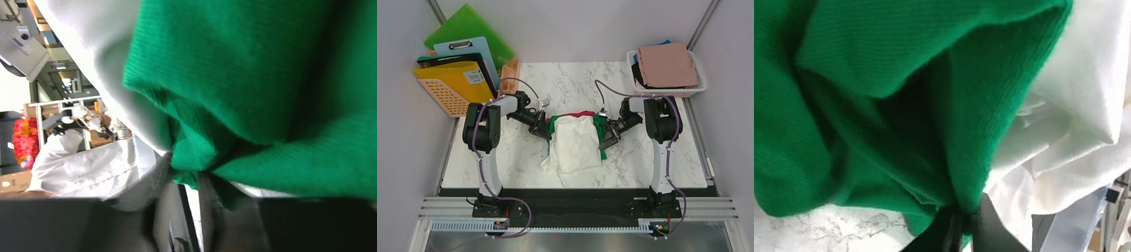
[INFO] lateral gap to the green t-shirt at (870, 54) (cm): left: 1.5
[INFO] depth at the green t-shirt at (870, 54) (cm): 6.8
